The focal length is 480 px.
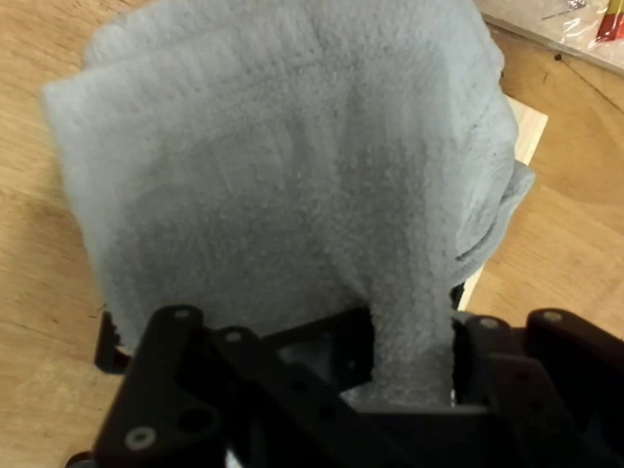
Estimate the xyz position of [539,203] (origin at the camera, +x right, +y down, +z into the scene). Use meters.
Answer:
(0.171, -0.023, 0.372)

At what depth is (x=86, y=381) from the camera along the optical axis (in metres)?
0.287

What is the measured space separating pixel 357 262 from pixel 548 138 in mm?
270

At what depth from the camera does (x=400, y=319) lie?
5.27 inches

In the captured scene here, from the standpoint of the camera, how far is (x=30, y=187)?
0.814 ft

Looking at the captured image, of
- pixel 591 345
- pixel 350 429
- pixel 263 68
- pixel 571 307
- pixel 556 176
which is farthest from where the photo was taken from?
pixel 571 307

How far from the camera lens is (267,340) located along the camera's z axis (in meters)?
0.120

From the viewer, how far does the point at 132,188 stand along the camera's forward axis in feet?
0.475

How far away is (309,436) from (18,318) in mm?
247

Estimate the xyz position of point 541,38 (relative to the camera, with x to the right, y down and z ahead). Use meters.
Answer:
(0.148, -0.127, 0.321)

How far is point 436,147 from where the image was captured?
5.95 inches

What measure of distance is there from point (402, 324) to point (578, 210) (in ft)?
1.042

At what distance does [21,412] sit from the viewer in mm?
278

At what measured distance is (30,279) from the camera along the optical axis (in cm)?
26.0

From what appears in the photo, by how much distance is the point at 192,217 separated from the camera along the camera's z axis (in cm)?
15.1

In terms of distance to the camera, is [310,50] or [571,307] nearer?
[310,50]

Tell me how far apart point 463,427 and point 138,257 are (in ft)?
0.351

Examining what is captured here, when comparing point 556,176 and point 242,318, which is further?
point 556,176

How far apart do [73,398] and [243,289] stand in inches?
7.73

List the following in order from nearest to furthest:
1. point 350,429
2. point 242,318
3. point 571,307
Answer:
1. point 350,429
2. point 242,318
3. point 571,307

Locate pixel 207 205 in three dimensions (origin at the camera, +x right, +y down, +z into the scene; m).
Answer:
(-0.034, -0.009, 0.151)

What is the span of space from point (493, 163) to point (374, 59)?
0.182 feet

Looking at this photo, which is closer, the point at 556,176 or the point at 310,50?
the point at 310,50
